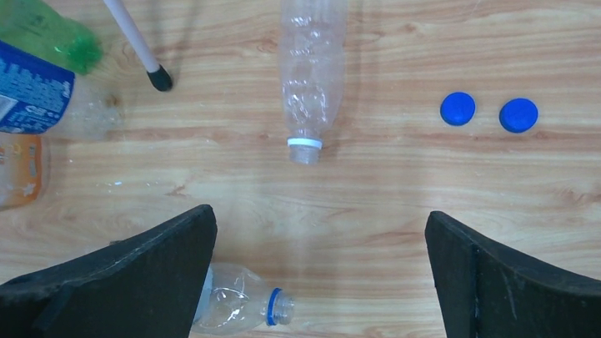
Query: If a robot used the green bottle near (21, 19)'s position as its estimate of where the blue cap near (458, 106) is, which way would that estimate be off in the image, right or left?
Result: left
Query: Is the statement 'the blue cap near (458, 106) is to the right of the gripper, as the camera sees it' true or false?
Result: true
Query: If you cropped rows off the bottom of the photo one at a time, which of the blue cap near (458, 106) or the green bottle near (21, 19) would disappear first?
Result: the blue cap
